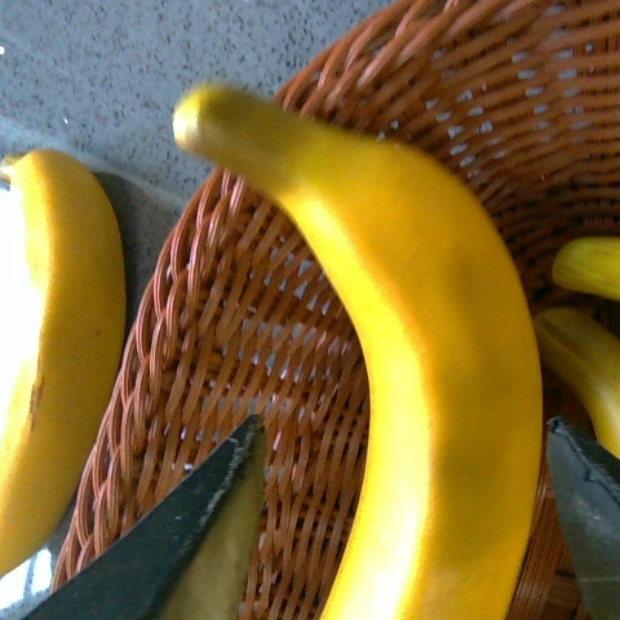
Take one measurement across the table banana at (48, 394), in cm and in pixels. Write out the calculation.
Real span ≈ 17.0 cm
Edge pixels: (33, 553), (71, 158)
Apparent span = sqrt((71 - 33)^2 + (553 - 158)^2) = 397 px
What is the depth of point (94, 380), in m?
0.205
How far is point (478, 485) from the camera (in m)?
0.100
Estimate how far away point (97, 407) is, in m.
0.208
